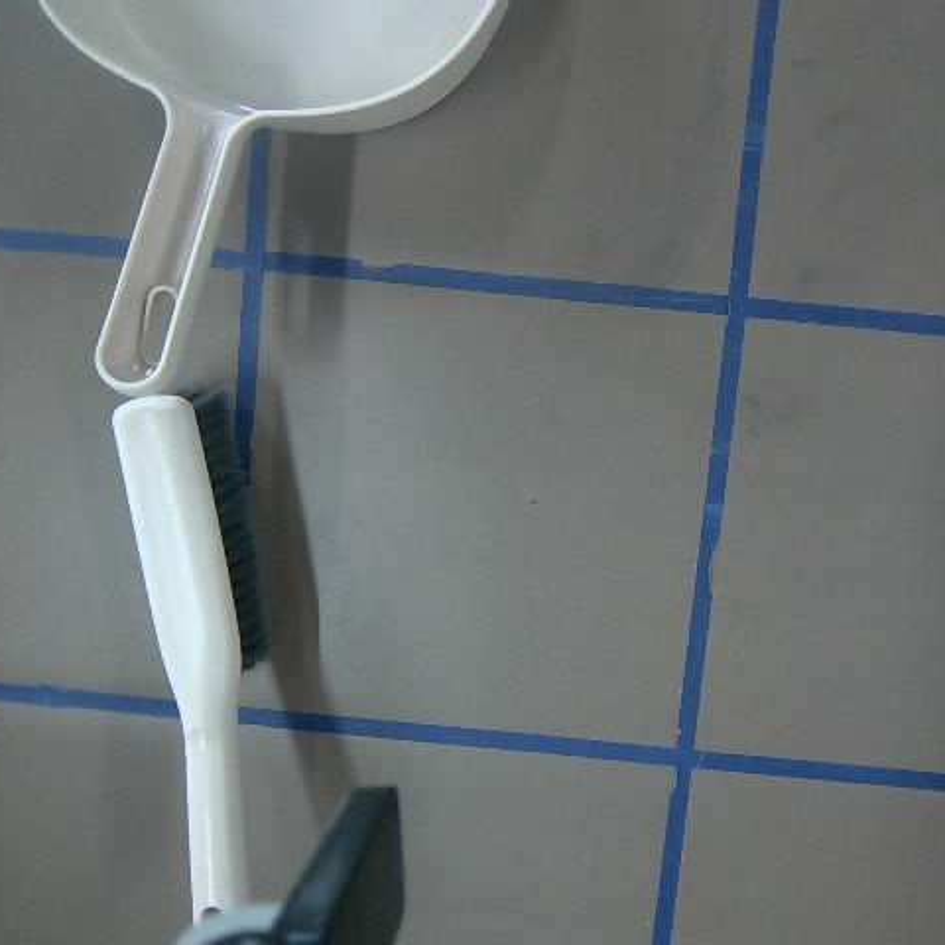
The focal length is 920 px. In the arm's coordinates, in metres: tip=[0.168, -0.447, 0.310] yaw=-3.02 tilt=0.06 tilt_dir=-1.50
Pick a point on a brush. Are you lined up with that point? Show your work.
Brush: pixel (176, 441)
Going straight down, the gripper lands at: (634, 559)
Offset right in the picture ≈ -0.207 m
Offset up in the picture ≈ 0.067 m
Picture right, in the arm's axes = (cos(yaw), sin(yaw)) = (cos(-3.02), sin(-3.02)) = (-0.993, -0.121)
Picture up, in the arm's axes = (-sin(yaw), cos(yaw)) = (0.121, -0.993)
Move = offset right × picture right + offset up × picture up = -0.207 × (-0.993, -0.121) + 0.067 × (0.121, -0.993) = (0.214, -0.041) m
New position = tip + move = (0.168, -0.447) + (0.214, -0.041) = (0.382, -0.488) m
Length of the move = √(0.214² + (-0.041)²) = 0.218 m
Lined up (within 0.02 m)? 0.218 ≥ 0.02, so no
